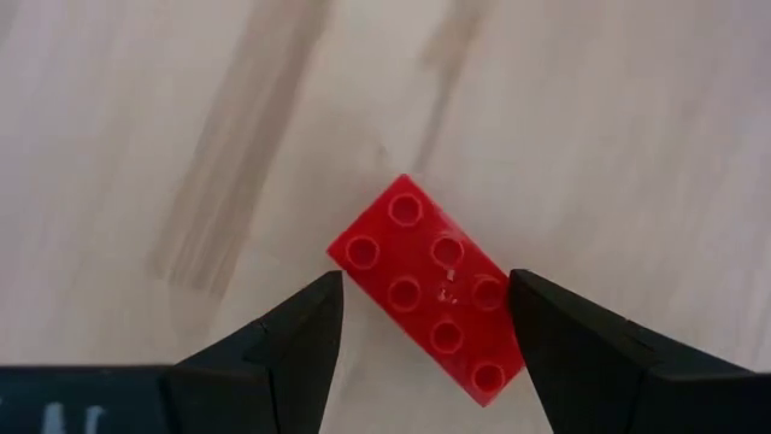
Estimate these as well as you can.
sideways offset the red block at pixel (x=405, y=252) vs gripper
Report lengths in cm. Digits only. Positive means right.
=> -0.6
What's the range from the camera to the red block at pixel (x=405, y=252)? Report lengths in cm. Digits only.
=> 10.8
